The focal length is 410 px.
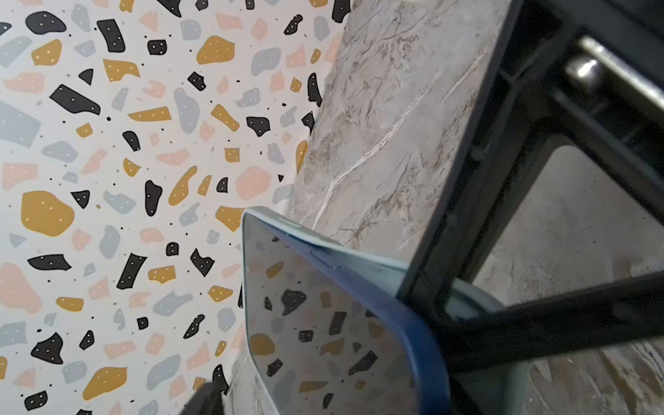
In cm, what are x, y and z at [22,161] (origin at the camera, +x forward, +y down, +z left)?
(53.0, -5.8, 40.9)

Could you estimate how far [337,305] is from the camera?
0.375 feet

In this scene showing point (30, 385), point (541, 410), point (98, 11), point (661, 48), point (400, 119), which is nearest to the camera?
point (661, 48)

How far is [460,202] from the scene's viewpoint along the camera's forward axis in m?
0.092

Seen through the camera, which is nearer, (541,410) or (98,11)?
(541,410)

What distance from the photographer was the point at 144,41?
573mm

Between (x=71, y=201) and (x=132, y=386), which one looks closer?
(x=71, y=201)

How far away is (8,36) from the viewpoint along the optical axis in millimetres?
497

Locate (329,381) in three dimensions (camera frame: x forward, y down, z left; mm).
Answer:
(116, 44, 1)

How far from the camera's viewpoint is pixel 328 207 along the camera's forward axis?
0.587m

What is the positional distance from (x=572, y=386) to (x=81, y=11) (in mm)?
661

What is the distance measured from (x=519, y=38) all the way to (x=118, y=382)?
727 millimetres

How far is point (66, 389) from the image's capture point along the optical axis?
608 mm

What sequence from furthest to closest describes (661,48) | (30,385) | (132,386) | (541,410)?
(132,386) > (30,385) > (541,410) > (661,48)

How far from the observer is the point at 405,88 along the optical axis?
19.96 inches

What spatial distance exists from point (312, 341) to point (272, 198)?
1.972ft

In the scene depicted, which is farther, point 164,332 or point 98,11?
point 164,332

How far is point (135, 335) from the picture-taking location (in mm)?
642

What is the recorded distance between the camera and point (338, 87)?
0.649m

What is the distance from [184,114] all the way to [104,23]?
154 mm

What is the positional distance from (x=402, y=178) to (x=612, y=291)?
405mm

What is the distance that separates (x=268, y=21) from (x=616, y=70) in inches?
26.15

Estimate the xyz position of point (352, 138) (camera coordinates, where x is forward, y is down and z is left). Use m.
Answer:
(0.580, -0.092, -0.029)
